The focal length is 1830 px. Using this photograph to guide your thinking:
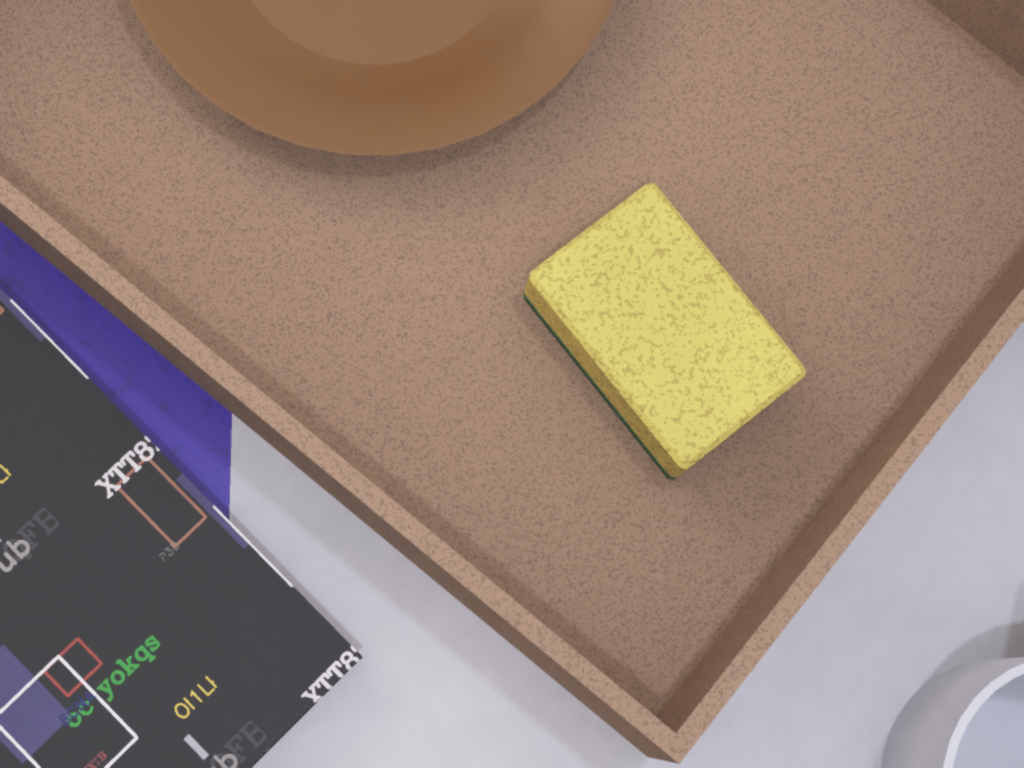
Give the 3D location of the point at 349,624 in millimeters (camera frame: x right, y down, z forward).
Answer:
(-58, 86, 656)

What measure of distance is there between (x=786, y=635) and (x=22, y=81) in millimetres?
348

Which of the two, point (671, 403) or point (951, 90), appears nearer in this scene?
point (671, 403)

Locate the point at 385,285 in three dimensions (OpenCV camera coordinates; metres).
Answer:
(-0.047, -0.036, 0.675)

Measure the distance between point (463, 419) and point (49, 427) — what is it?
14.7 centimetres

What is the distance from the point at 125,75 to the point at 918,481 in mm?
332

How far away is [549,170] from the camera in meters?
0.686

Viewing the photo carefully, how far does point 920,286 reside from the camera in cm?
68.7

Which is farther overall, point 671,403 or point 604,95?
point 604,95

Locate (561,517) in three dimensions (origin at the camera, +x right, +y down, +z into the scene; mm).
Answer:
(18, 49, 664)

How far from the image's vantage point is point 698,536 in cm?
66.6

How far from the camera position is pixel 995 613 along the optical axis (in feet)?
2.201

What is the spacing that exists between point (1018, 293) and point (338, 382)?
24.2cm

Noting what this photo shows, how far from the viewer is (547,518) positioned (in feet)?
2.177

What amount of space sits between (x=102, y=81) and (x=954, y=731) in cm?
38.2

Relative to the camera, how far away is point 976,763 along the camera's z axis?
2.155 feet

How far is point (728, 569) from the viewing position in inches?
26.16

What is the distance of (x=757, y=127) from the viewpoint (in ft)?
2.278

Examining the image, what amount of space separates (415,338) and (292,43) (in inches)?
4.75

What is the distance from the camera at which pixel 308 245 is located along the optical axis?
676mm
